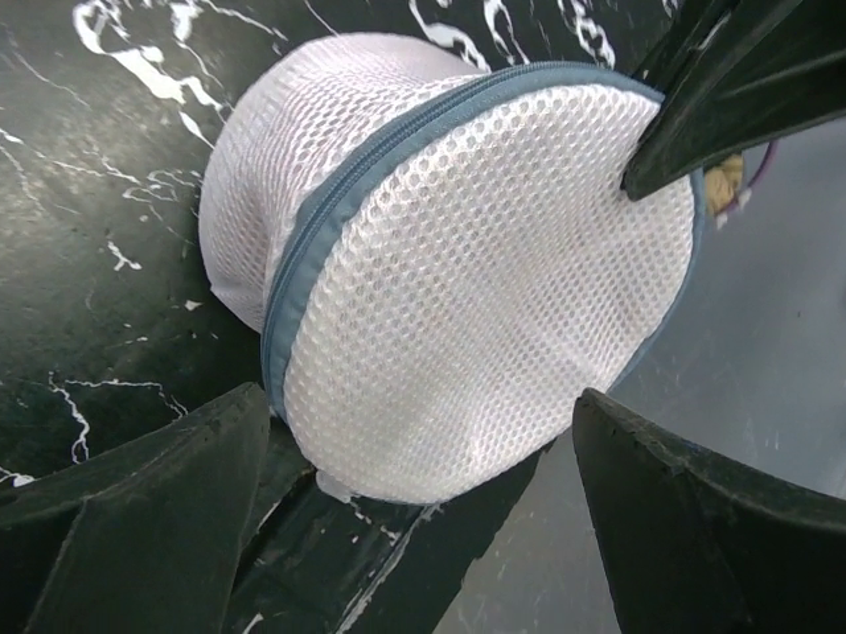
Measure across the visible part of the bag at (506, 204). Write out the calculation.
Real size ≈ 12.2 cm
Opposite edges: (261, 331), (639, 136)
Size in the image = √((639 - 261)² + (331 - 136)²) = 425 px
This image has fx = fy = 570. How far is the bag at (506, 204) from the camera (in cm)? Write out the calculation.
Depth = focal length × real size / size in the image = 570 × 12.2 / 425 = 16.4 cm
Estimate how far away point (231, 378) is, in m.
0.272
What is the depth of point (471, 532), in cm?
34.6
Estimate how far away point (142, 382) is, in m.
0.252
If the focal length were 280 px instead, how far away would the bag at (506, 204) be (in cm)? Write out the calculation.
Depth = focal length × real size / size in the image = 280 × 12.2 / 425 = 8.0 cm
